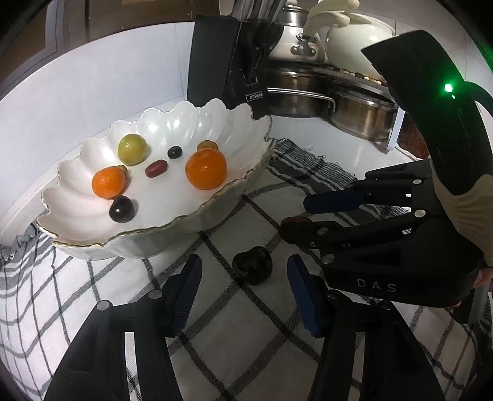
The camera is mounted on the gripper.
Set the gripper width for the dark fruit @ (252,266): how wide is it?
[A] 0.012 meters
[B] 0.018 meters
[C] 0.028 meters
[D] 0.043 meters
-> C
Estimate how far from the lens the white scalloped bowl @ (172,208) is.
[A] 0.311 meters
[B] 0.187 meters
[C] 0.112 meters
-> B
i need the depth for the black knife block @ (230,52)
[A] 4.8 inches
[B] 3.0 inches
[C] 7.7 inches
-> C
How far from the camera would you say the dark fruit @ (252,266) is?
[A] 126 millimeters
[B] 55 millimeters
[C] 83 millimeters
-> A
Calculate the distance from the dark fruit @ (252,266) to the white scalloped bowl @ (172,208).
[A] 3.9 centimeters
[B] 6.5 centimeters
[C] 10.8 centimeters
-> C
